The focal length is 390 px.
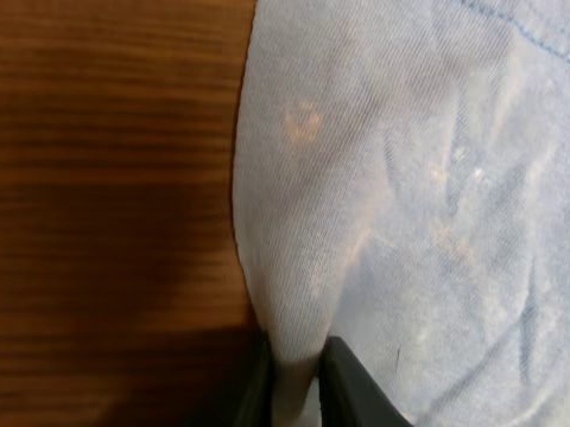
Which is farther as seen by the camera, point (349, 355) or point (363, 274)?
point (363, 274)

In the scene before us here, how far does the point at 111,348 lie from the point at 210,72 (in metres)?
0.072

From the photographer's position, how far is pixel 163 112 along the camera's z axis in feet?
0.305

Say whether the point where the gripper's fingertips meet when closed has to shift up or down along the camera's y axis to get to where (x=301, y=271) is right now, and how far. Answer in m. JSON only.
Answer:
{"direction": "up", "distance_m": 0.020}

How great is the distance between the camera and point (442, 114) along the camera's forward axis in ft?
0.317

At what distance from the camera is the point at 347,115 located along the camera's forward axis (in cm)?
9.5

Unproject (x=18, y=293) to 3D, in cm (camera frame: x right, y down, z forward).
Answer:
(-6.3, 1.9, 9.2)

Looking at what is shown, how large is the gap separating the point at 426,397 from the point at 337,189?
2.44 inches

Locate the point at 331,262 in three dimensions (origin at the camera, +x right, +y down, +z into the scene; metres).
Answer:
(0.012, 0.012, 0.094)

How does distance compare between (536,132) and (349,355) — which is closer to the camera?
(349,355)

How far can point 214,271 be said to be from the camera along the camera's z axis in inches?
3.83

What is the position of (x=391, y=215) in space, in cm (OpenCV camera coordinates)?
(2.7, 0.0, 9.8)

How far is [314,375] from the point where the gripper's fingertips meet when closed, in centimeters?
2.7

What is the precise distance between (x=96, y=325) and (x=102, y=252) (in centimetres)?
1.8

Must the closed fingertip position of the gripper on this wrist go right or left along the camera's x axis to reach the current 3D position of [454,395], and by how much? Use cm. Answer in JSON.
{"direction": "right", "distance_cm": 4.4}

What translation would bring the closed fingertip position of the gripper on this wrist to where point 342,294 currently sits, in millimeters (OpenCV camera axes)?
(12, -14, 1)

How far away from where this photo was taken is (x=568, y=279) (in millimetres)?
106

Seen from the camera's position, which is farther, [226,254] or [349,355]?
[226,254]

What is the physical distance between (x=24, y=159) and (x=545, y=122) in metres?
0.133

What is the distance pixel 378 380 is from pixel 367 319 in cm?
1.6

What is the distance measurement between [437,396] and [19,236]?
0.370ft

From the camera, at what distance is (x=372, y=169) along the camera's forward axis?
95mm

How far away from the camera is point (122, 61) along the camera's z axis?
0.091m

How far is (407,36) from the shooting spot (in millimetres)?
97

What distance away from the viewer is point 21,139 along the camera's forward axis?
0.295 feet
